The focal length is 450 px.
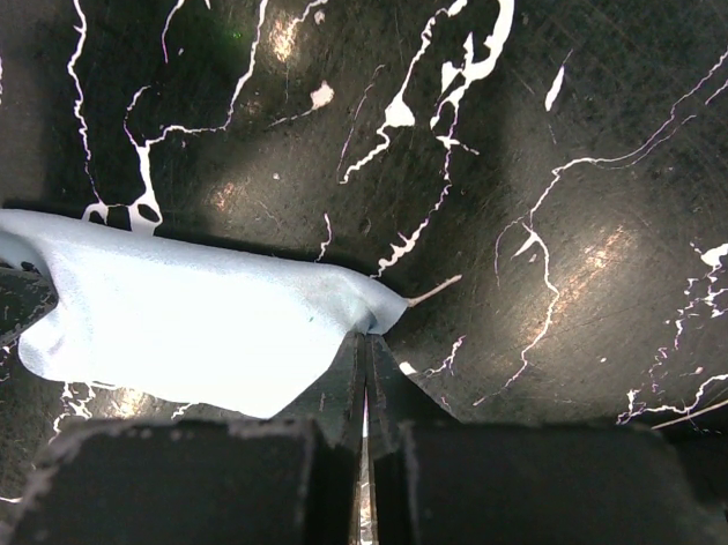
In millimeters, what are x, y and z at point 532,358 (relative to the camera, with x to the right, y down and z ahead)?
(55, 28, 147)

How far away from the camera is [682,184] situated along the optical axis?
11.9cm

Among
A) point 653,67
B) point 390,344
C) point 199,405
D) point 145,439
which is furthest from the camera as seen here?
point 199,405

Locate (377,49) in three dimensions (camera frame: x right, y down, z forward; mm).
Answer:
(3, -56, 114)

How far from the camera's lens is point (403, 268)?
0.139 m

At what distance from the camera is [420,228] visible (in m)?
0.132

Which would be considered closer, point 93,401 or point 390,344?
point 390,344

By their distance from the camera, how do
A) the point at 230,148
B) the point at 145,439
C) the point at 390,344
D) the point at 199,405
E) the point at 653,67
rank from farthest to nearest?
the point at 199,405, the point at 390,344, the point at 230,148, the point at 653,67, the point at 145,439

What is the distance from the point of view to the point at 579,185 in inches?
4.80

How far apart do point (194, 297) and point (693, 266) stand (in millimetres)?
151

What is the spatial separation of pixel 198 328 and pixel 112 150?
6.1 centimetres

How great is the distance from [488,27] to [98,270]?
0.135 m

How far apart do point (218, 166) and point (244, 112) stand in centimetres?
1.8

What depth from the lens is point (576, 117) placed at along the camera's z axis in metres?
0.115

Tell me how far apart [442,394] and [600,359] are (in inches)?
2.08

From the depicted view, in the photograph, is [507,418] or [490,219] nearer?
[490,219]

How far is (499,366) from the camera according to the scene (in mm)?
150

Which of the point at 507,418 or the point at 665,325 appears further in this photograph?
the point at 507,418

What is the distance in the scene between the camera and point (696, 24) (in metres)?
0.104

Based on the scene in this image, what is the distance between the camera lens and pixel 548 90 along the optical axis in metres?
0.113

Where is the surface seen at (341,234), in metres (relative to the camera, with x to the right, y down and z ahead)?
(-0.007, -0.011, 0.136)

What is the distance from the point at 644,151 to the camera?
11.6 centimetres

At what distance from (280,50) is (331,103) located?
0.018 metres
